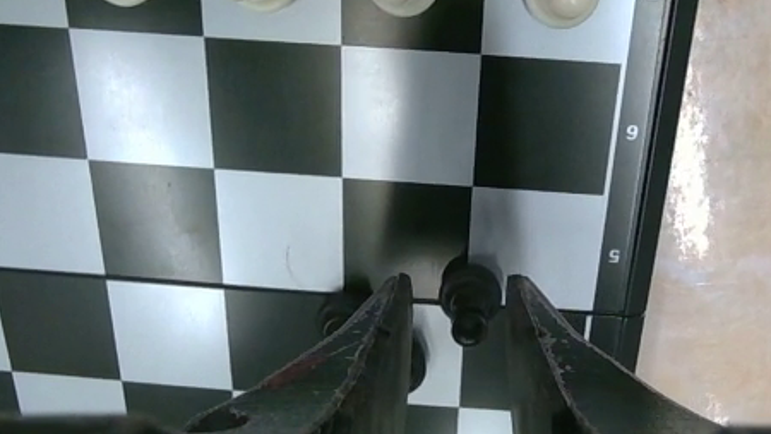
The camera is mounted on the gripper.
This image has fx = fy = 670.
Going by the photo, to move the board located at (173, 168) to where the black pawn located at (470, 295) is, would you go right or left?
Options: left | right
right
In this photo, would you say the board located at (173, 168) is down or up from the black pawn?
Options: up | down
up
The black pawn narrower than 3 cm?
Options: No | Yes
Yes
